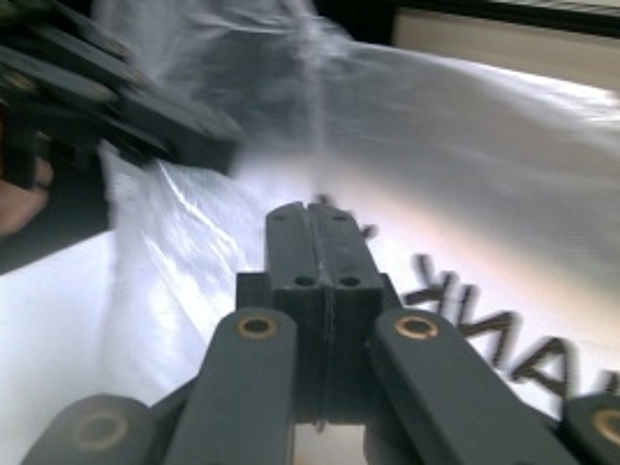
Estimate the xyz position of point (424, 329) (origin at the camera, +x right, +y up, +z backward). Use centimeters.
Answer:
(1.6, -1.3, -7.2)

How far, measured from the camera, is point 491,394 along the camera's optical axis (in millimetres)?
59

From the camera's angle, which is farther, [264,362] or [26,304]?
[26,304]

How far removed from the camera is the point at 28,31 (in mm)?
177

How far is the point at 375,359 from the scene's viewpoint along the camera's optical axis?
0.072 m

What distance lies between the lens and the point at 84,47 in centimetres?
18.2

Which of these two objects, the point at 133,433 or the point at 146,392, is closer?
the point at 133,433

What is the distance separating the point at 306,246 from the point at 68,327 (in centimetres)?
41.5

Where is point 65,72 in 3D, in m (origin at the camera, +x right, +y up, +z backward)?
(-0.084, 0.055, -0.163)

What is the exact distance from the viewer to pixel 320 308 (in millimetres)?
82

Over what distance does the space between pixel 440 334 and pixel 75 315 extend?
0.452 m

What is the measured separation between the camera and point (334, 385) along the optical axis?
8.2 centimetres

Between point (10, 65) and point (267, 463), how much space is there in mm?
159

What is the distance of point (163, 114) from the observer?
162 mm

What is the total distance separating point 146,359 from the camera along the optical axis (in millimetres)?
407

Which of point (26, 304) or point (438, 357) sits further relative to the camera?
point (26, 304)

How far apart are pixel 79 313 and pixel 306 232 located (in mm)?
415

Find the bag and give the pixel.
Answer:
[521, 320]
